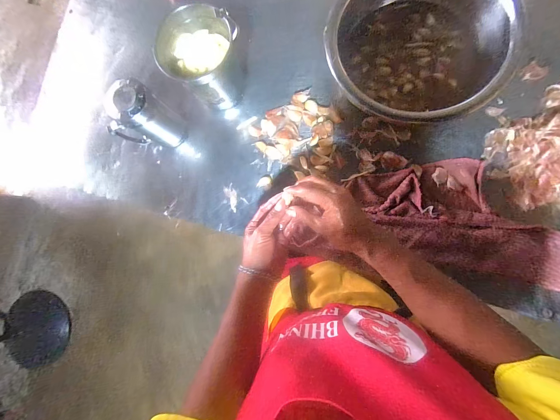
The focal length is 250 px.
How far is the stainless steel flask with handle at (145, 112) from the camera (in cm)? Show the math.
Edges: (109, 87), (178, 146)
Physical span: about 17.4 cm
Span in pixels = sqrt((178 - 109)^2 + (146 - 87)^2) = 91 px
Depth = focal length * physical span / span in pixels = 250 * 17.4 / 91 = 47.8 cm
